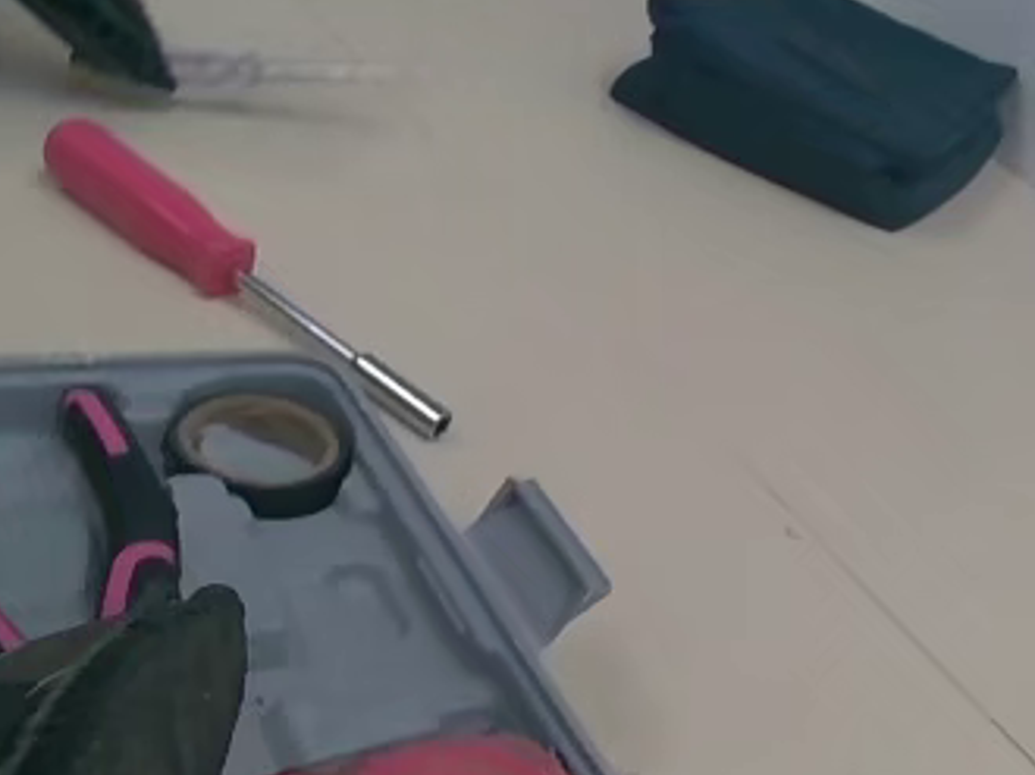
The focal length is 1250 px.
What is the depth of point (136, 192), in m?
0.373
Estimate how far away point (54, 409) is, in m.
0.287
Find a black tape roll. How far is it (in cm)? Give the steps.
Position in the image: (315, 434)
Opposite edges: (173, 423), (343, 479)
Size in pixels = sqrt((343 - 173)^2 + (479 - 423)^2) = 179 px
True size ≈ 4.2 cm
Depth = focal length * true size / size in pixels = 1250 * 4.2 / 179 = 29.3 cm
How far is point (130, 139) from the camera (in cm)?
43.8
